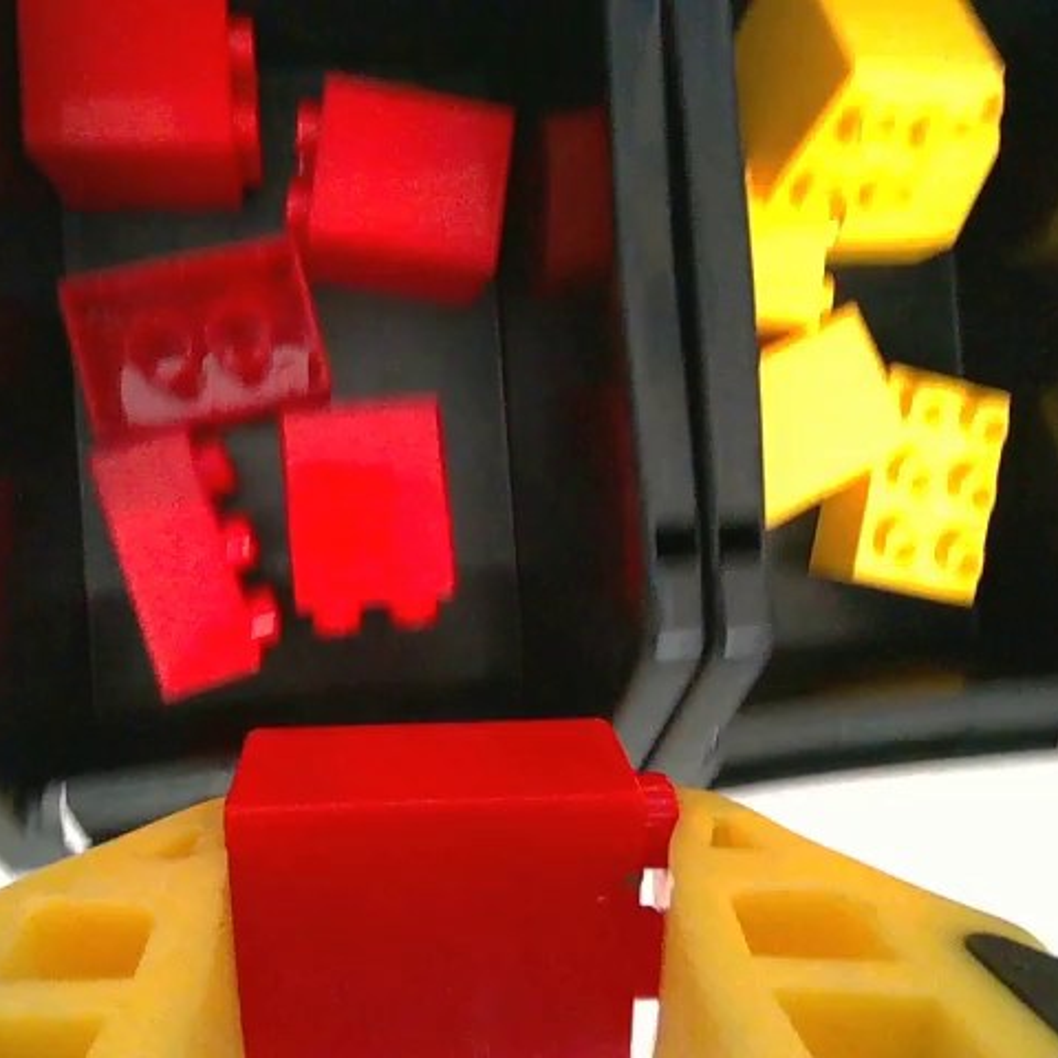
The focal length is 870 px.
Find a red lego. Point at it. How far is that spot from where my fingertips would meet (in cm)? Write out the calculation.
Where the fingertips would meet: at (452, 850), depth ≈ 9.4 cm
Red lego: at (395, 208), depth ≈ 17.3 cm
Ahead = object depth − fingertip depth = 17.3 − 9.4 = 7.9 cm
Right of the fingertips ≈ -1.0 cm
Down from the fingertips ≈ -9.9 cm
Total distance = √(ahead² + right² + down²) = √(7.9² + (-1.0)² + (-9.9)²) = 12.7 cm
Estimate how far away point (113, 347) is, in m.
0.17
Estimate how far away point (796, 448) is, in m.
0.18
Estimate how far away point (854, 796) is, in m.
0.22
